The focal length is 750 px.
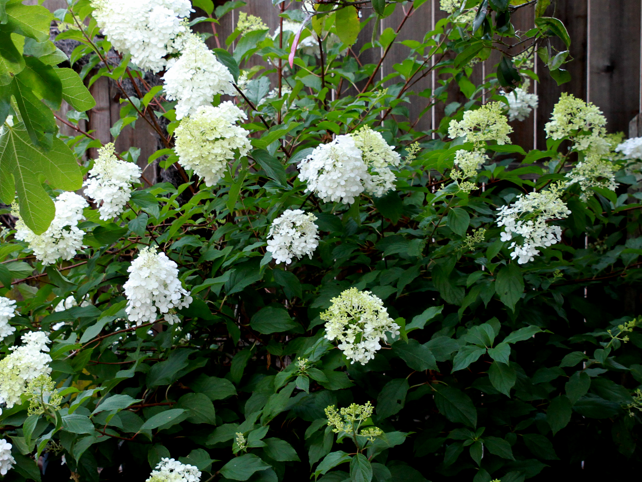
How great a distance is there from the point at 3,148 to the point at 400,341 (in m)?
0.99

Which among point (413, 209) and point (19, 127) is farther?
point (413, 209)

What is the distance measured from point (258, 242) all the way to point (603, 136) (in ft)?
4.16

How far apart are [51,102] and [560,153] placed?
6.91 ft

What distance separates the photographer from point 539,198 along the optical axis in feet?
5.97

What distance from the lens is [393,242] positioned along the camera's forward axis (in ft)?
6.34

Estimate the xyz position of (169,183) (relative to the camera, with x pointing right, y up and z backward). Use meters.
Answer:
(-0.41, 0.15, -2.01)

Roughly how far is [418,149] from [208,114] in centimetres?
70

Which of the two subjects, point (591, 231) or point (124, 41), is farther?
point (591, 231)

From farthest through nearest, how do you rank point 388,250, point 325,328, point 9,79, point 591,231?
point 591,231 → point 388,250 → point 325,328 → point 9,79

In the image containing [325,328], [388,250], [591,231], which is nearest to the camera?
[325,328]

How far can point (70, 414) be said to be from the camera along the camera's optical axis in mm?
1638

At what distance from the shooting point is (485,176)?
75.2 inches

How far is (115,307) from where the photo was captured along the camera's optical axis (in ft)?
5.90

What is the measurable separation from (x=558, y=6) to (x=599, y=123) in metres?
0.86

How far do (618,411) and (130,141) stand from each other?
6.63 feet

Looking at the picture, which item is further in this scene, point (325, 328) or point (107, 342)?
point (107, 342)

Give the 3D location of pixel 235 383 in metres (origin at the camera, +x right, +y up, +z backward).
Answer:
(-0.23, -0.37, -1.95)

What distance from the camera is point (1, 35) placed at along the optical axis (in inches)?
34.0

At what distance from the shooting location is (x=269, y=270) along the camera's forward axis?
1.84 meters

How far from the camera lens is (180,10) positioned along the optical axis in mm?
2025

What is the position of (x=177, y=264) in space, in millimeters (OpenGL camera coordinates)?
(-386, -63, -1981)

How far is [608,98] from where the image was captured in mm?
2847
